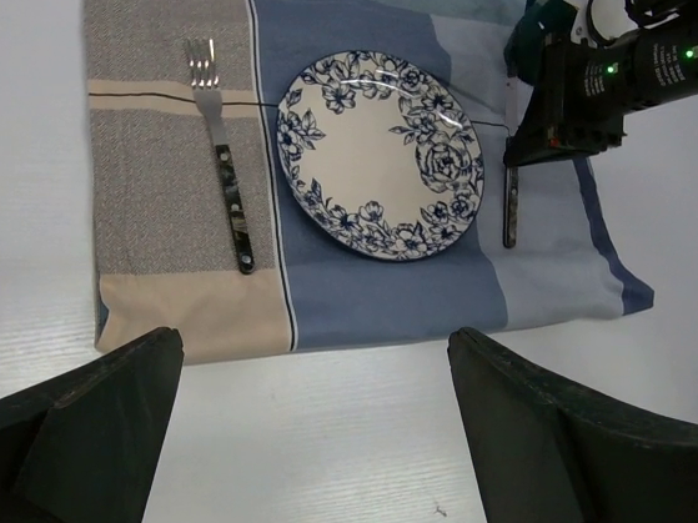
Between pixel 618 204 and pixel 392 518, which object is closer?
pixel 392 518

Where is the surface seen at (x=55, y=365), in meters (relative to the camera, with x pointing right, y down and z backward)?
(-0.214, 0.076, -0.345)

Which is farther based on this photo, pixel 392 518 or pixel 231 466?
pixel 392 518

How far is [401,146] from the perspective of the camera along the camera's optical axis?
1.616 feet

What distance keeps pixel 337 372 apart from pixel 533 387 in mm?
336

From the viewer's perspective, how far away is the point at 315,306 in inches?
15.97

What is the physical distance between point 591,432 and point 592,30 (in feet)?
1.535

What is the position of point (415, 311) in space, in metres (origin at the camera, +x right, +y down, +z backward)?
(0.059, 0.045, -0.437)

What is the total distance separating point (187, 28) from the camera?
17.47 inches

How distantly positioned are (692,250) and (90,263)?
2.233 ft

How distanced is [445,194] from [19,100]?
38.1cm

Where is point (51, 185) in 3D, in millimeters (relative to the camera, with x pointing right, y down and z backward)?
(-232, -60, -375)

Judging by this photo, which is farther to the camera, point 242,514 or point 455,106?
point 455,106

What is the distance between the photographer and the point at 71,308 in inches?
14.10

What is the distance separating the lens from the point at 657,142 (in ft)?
2.131

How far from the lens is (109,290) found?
0.363 meters

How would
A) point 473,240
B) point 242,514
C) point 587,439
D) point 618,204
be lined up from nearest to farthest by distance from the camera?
point 587,439, point 242,514, point 473,240, point 618,204

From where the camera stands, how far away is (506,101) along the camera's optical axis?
1.837 ft

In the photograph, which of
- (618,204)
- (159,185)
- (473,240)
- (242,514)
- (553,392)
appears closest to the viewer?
(553,392)

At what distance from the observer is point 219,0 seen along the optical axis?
0.463 metres

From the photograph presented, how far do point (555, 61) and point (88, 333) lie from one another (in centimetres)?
44.1

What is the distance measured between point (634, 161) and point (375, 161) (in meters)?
0.365

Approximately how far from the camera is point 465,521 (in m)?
0.426
